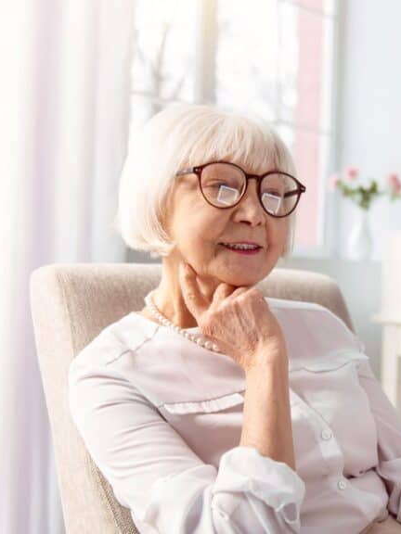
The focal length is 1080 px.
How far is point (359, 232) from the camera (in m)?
3.504
